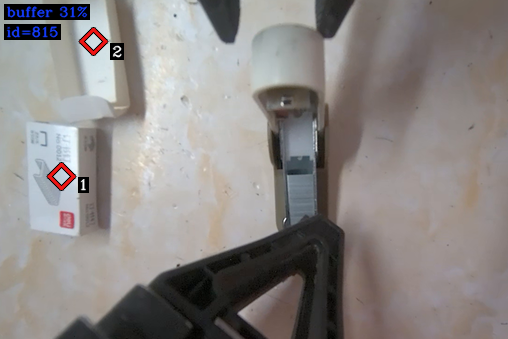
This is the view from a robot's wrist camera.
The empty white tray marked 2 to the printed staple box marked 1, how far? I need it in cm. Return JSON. {"answer_cm": 6.9}
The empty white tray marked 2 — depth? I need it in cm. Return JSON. {"answer_cm": 16.6}
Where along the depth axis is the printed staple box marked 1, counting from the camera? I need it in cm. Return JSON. {"answer_cm": 16.4}
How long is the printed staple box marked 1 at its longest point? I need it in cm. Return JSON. {"answer_cm": 5.5}
